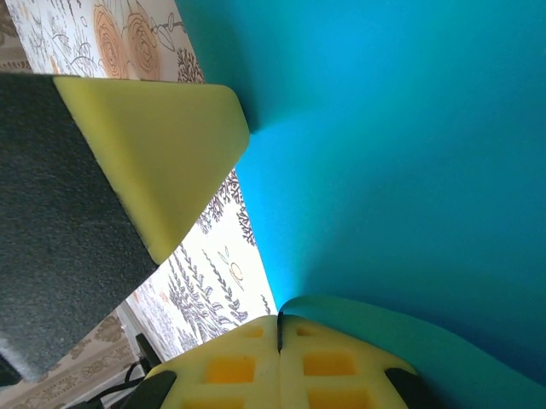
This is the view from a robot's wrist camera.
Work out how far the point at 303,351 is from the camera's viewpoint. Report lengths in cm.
Roughly 7.0 cm from the viewpoint.

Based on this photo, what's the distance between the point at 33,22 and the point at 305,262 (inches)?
It's about 13.3 in.

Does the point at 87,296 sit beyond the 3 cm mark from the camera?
Yes.

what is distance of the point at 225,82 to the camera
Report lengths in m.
0.088 m from the camera.

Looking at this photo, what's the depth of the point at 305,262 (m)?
Maybe 0.089 m.

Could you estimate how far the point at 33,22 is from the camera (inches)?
Its depth is about 11.2 in.

